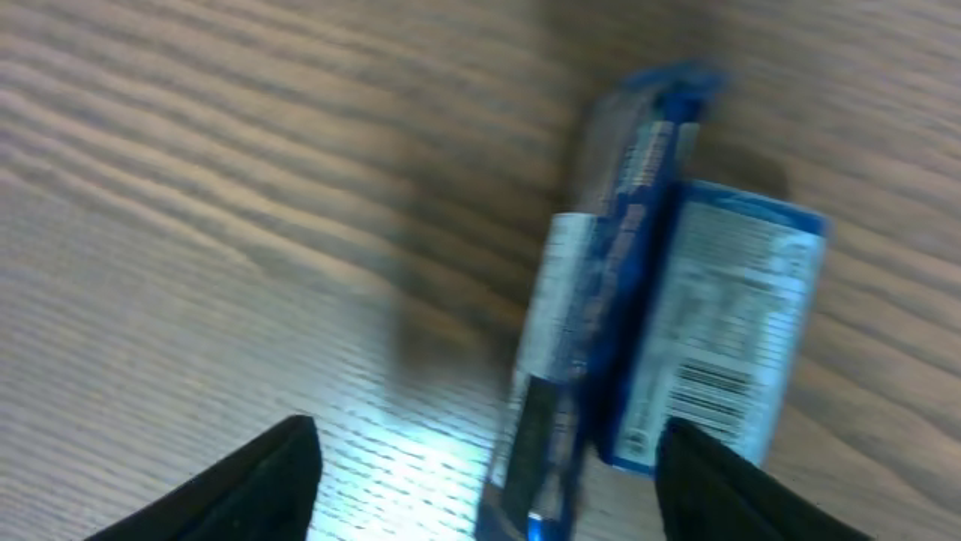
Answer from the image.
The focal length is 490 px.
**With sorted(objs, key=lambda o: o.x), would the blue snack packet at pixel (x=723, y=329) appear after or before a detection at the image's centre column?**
after

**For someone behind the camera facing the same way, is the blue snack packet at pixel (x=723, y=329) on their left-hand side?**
no

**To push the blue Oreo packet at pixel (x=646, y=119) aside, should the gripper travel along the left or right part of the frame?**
right

